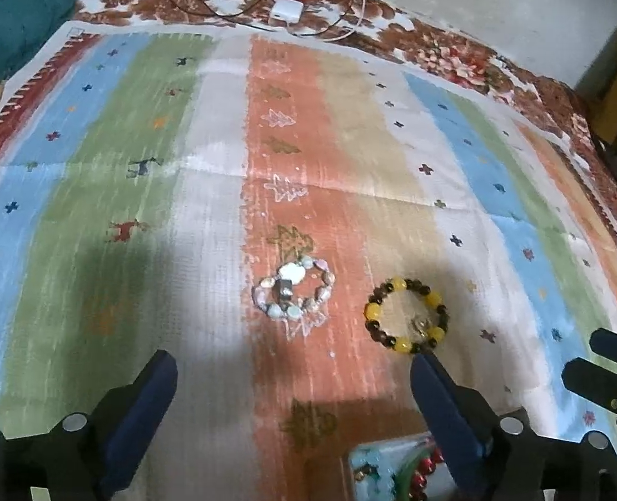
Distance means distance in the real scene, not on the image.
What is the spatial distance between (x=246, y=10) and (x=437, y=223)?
644 mm

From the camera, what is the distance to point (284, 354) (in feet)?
0.761

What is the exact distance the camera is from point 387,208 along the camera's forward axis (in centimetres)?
35.9

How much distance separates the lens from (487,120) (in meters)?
0.648

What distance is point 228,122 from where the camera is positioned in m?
0.372

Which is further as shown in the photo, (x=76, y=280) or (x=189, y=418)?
(x=76, y=280)

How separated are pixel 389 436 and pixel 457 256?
0.209 meters

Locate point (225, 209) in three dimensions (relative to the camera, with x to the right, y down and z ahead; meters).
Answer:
(-0.074, -0.036, 0.296)

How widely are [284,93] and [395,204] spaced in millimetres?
231

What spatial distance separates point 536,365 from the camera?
0.285 m

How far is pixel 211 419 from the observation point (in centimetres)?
18.9

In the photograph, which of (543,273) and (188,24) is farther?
(188,24)

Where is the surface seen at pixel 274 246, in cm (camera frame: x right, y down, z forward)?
(-2.8, -0.3, 28.6)

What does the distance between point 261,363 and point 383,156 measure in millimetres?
305

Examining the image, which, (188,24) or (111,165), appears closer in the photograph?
(111,165)

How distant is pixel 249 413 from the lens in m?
0.199

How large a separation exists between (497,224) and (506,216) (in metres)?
0.038

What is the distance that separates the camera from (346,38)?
657mm

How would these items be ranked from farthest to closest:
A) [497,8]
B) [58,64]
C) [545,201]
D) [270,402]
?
[497,8] → [545,201] → [58,64] → [270,402]

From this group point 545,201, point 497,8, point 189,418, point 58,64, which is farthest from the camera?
point 497,8

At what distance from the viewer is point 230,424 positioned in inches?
7.51

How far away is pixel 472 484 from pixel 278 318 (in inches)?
7.73

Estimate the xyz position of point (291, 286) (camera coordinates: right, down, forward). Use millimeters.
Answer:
(-13, 28, 266)
